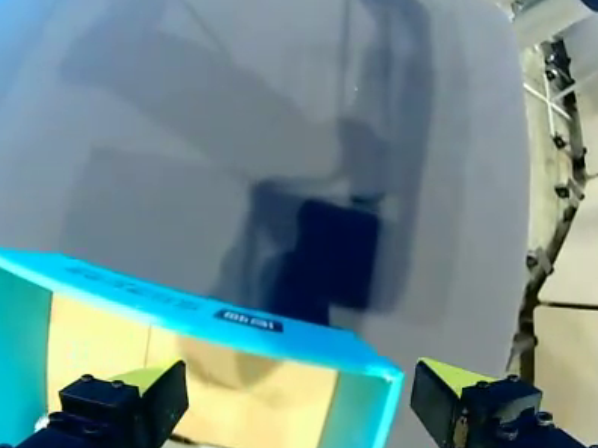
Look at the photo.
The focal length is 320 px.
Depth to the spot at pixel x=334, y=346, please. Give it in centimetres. The photo places the spot at pixel x=334, y=346 at a depth of 23.1 centimeters.
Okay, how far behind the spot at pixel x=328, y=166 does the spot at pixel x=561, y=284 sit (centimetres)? The camera's distance to the spot at pixel x=561, y=284 is greater than its distance to the spot at pixel x=328, y=166 by 60.7 centimeters.
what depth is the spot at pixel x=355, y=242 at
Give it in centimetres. The estimated depth of the spot at pixel x=355, y=242 from the camera is 34.3 centimeters.
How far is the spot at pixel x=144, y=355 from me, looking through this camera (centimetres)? The depth at the spot at pixel x=144, y=355 is 30.3 centimeters.
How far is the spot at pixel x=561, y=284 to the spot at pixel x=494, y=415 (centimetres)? The distance of the spot at pixel x=561, y=284 from the spot at pixel x=494, y=415 is about 137.5 centimeters.
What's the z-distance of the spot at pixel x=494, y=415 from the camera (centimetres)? In this image, the depth of the spot at pixel x=494, y=415 is roughly 5.8 centimeters.
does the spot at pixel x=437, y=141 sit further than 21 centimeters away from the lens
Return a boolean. true
